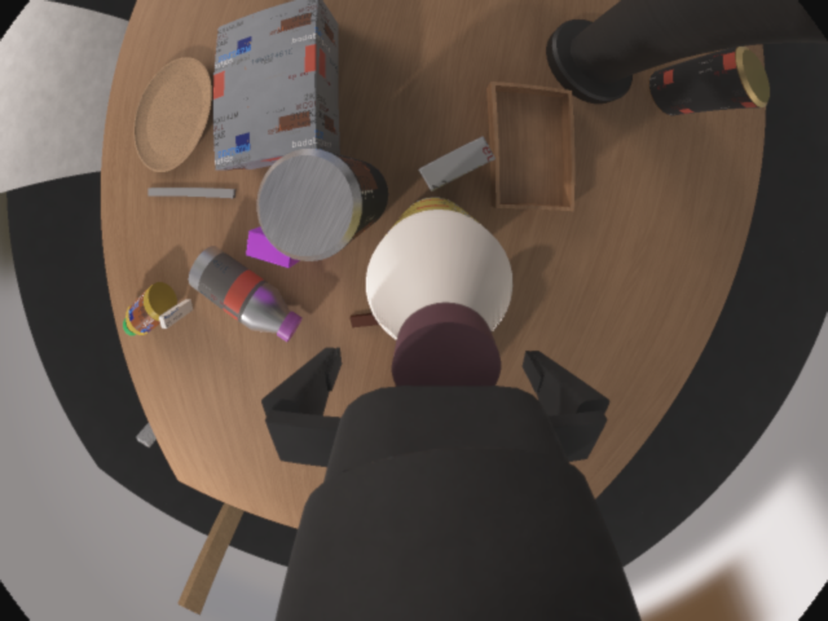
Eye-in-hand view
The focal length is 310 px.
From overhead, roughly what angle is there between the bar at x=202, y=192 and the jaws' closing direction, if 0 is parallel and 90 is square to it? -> around 9°
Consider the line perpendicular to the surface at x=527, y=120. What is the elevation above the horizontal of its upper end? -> around 90°
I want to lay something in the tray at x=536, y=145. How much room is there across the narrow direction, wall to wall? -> around 2.7 inches
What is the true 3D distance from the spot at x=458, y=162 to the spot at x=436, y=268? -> around 3.5 inches
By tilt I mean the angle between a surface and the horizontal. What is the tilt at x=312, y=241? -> around 0°
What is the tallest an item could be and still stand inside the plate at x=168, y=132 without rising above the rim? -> around 0.3 inches
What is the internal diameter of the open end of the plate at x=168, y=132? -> around 5.3 inches
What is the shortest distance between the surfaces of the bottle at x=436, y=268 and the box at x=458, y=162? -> around 0.3 inches
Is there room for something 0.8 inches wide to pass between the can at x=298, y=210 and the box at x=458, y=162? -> yes
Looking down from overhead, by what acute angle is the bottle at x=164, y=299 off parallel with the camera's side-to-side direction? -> around 22°
